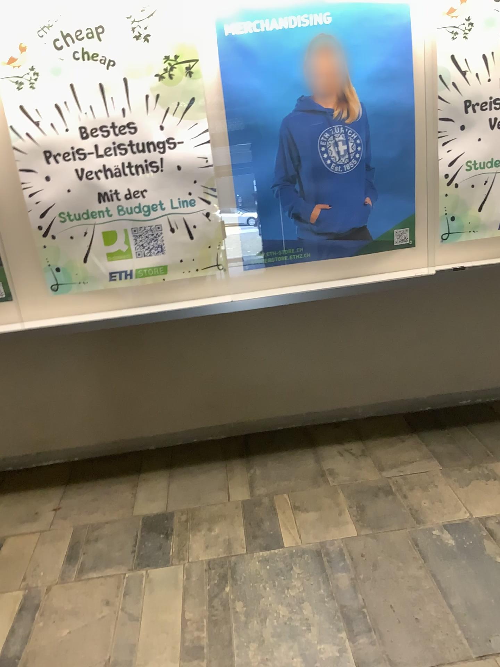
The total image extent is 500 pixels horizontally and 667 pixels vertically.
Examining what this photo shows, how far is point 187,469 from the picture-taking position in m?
2.71

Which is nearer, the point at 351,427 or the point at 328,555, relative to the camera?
the point at 328,555

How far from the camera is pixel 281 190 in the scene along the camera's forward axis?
2.56 metres

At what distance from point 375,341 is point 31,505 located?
72.7 inches

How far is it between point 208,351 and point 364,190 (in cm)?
109

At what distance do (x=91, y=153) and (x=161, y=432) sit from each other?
1.42m

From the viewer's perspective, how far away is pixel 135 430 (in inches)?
115

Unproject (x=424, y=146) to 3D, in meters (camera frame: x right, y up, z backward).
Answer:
(0.81, 0.83, -2.56)

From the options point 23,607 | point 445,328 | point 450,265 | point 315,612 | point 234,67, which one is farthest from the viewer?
point 445,328

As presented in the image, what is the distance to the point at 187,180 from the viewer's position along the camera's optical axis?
251 centimetres

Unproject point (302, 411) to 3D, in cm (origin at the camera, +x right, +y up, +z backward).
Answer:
(28, -45, -296)

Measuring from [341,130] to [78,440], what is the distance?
6.58 ft

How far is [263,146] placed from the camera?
2492 millimetres

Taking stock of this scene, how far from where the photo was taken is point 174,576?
6.70 feet

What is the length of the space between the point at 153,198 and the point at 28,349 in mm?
973

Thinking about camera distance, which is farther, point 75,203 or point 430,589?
point 75,203

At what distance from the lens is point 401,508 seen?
2246mm

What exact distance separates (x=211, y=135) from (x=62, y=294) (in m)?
1.01

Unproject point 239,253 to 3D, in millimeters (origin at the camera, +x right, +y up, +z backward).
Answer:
(-44, 347, -2633)

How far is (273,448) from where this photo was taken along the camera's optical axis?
2.80 meters

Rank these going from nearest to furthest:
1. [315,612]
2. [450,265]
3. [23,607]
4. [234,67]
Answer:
[315,612] → [23,607] → [234,67] → [450,265]

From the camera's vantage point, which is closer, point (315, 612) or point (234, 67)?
point (315, 612)

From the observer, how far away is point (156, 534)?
228 cm
